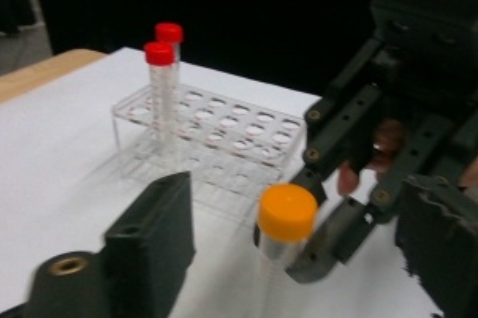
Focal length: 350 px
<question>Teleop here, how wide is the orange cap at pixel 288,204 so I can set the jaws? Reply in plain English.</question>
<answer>The orange cap at pixel 288,204 measures 0.8 inches across.</answer>
